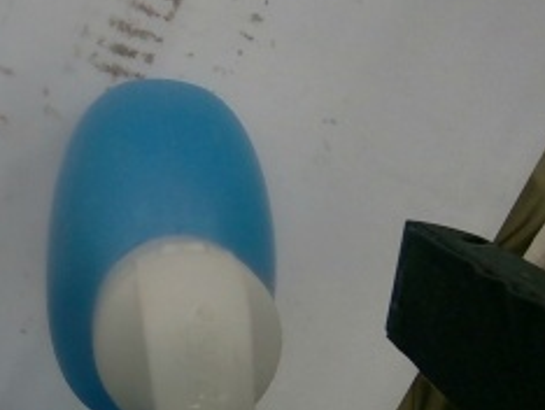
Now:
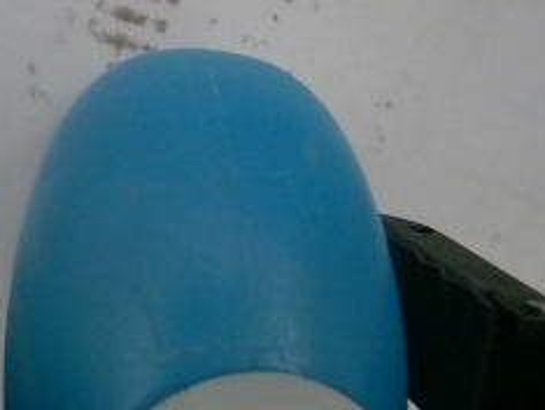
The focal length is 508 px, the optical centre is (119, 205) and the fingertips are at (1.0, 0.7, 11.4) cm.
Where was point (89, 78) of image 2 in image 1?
[91, 99]
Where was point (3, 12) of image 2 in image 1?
[23, 47]
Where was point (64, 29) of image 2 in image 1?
[71, 60]
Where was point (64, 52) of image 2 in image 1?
[71, 79]
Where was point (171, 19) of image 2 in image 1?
[156, 53]
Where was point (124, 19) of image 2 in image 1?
[119, 53]
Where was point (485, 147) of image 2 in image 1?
[414, 156]
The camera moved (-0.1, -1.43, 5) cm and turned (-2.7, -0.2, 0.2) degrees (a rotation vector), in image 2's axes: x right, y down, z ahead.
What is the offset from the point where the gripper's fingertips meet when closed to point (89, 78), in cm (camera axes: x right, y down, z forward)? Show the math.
Same point in image 1: (91, 99)
Lens distortion: small
Without the rotation = (91, 99) rotated by (2.7, 0.2, -0.2) degrees = (92, 74)
Disparity in y = 74 − 78 = -4 px, too small to triangulate
Estimated depth ≈ 21.0 cm
Right of the camera = (x − centre x) × depth / focal length = (89 − 119) × 21.0 / 508 = -1.2 cm
Down from the camera = (y − centre y) × depth / focal length = (78 − 205) × 21.0 / 508 = -5.2 cm
Offset = (right, down, depth) − fingertips = (-1.2, -5.2, 21.0) − (1.0, 0.7, 11.4) = (-2.2, -5.9, 9.6) cm
Between the fingers? no
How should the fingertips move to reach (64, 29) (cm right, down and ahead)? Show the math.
Same point in image 1: (71, 60)
Lens distortion: small
Without the rotation = (71, 60) rotated by (2.7, 0.2, -0.2) degrees = (72, 34)
Disparity in x = 72 − 64 = 8 px, too small to triangulate
Estimated depth ≈ 20.6 cm
Right of the camera = (x − centre x) × depth / focal length = (64 − 119) × 20.6 / 508 = -2.2 cm
Down from the camera = (y − centre y) × depth / focal length = (29 − 205) × 20.6 / 508 = -7.1 cm
Offset = (right, down, depth) − fingertips = (-2.2, -7.1, 20.6) − (1.0, 0.7, 11.4) = (-3.2, -7.8, 9.2) cm
Between the fingers? no
